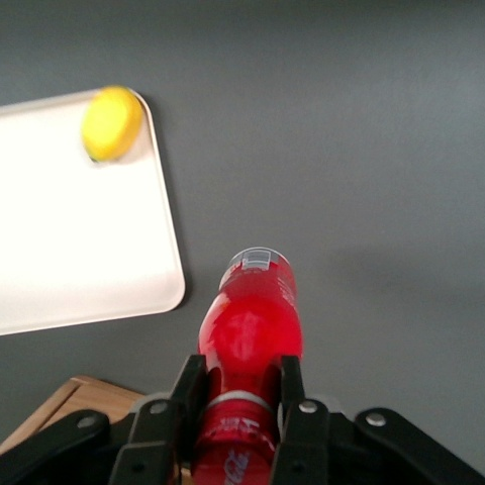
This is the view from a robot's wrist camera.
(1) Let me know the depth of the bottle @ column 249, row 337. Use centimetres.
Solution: The depth is 16.6cm.
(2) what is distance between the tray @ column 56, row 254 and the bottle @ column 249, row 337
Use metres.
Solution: Estimated: 0.408m.
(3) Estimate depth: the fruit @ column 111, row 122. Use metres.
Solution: 0.409m or so.
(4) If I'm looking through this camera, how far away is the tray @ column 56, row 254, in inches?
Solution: Roughly 19.1in.
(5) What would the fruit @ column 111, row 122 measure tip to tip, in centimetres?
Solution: Roughly 8.5cm at its longest.
